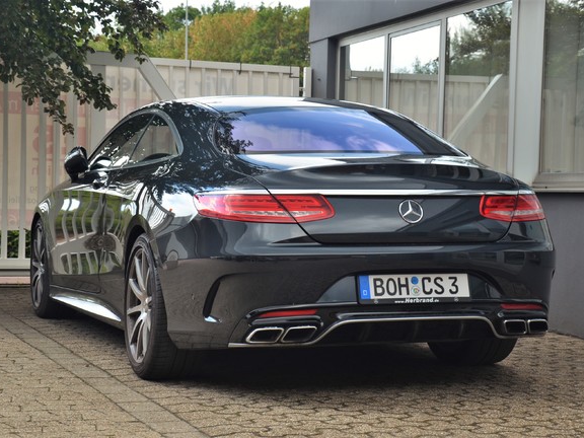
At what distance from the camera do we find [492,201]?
5.65 meters

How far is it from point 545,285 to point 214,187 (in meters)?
1.70

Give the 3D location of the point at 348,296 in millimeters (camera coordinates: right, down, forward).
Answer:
(256, 353, 5323)

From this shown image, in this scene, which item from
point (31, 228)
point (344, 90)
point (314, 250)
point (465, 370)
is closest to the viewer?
point (314, 250)

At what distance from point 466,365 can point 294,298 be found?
1764mm

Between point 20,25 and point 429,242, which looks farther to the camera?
point 20,25

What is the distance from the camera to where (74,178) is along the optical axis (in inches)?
313

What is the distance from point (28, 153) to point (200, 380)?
6.99 metres

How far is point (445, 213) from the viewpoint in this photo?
5.52 m

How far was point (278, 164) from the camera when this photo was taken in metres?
5.57

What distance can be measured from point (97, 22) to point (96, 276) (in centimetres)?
474

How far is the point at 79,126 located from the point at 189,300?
7.58 m

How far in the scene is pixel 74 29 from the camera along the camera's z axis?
35.8 ft

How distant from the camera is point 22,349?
7.04 m

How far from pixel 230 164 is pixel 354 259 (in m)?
0.81

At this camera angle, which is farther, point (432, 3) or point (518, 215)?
point (432, 3)

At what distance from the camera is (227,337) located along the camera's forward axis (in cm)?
537

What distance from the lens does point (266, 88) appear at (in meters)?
13.9

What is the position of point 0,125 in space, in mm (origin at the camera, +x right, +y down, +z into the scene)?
(-3030, -975, 12177)

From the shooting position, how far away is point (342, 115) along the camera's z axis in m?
6.52

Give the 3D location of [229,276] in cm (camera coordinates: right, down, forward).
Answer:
(-28, 26, 533)

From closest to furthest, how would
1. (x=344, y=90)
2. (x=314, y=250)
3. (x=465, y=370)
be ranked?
(x=314, y=250) → (x=465, y=370) → (x=344, y=90)

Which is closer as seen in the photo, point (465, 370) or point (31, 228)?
point (465, 370)
